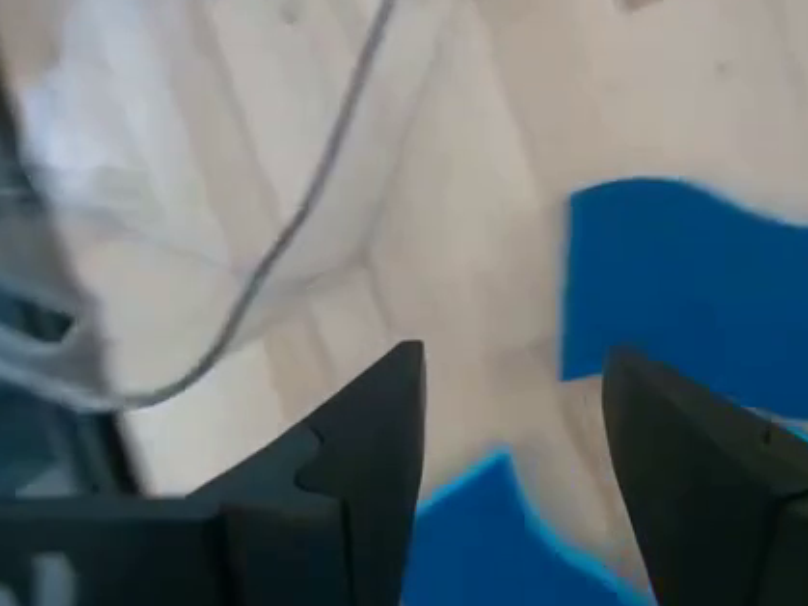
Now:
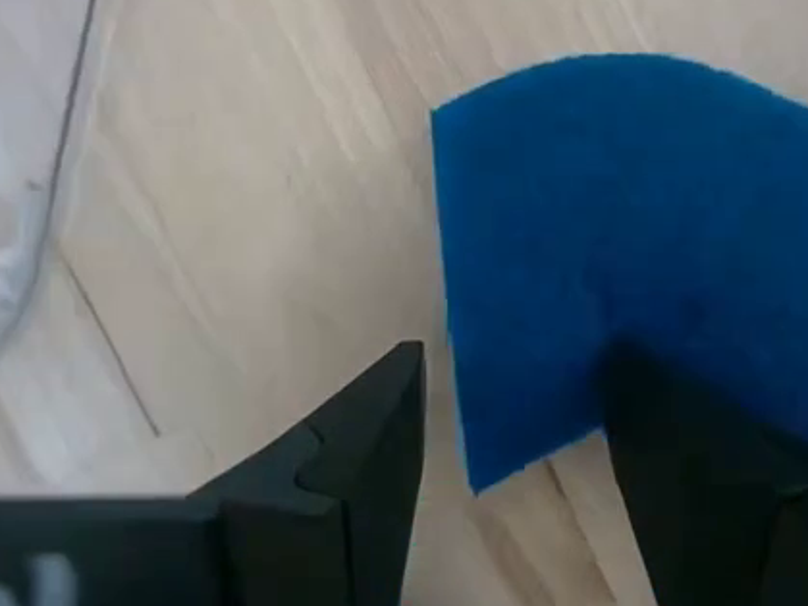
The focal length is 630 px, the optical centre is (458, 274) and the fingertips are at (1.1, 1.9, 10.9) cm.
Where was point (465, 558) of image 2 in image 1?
[553, 426]
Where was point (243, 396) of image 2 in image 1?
[450, 331]
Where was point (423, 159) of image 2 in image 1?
[556, 217]
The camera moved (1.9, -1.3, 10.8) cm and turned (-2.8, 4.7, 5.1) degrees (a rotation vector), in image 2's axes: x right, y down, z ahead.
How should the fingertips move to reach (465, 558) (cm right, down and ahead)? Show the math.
In image 1: (553, 426)
Lens distortion: small
Corrected for the turn = (553, 426) rotated by (2.8, -4.7, -5.1) degrees = (512, 386)
Shift in y = 386 − 558 = -172 px
Pixels from centre = 386 − 274 = 112 px
Depth = (focal length × move down − pixels from centre × move ahead) ÷ shift = (630 × (-1.3) − 112 × 10.8) ÷ (-172) = (-819 − 1209.6) ÷ (-172) = -2028.6 ÷ (-172) = 11.8 cm
Right of the camera = (x − centre x) × depth ÷ focal length = (465 − 458) × 11.8 ÷ 630 = 0.1 cm
Down from the camera = (y − centre y) × depth ÷ focal length = (558 − 274) × 11.8 ÷ 630 = 5.3 cm
Offset = (right, down, depth) − fingertips = (0.1, 5.3, 11.8) − (1.1, 1.9, 10.9) = (-1.0, 3.4, 0.9) cm
Would closing now pinch that exact spot? no
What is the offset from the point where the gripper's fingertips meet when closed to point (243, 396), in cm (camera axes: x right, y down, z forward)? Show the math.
In image 1: (450, 331)
Lens distortion: small
Corrected for the turn = (450, 331) rotated by (2.8, -4.7, -5.1) degrees = (402, 303)
Shift in x = 402 − 243 = 159 px
Pixels from centre = 402 − 458 = -56 px
Depth = (focal length × move right − pixels from centre × move ahead) ÷ shift = (630 × 1.9 − (-56) × 10.8) ÷ 159 = (1197 − (-604.8)) ÷ 159 = 1801.8 ÷ 159 = 11.3 cm
Right of the camera = (x − centre x) × depth ÷ focal length = (243 − 458) × 11.3 ÷ 630 = -3.9 cm
Down from the camera = (y − centre y) × depth ÷ focal length = (396 − 274) × 11.3 ÷ 630 = 2.2 cm
Offset = (right, down, depth) − fingertips = (-3.9, 2.2, 11.3) − (1.1, 1.9, 10.9) = (-5.0, 0.3, 0.4) cm
Would closing now pinch that exact spot? maybe
